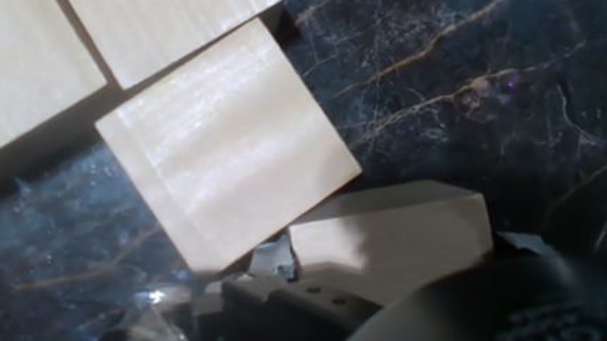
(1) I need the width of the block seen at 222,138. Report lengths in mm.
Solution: It's about 59 mm across.
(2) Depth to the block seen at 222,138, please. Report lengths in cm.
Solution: Its depth is about 19.4 cm.
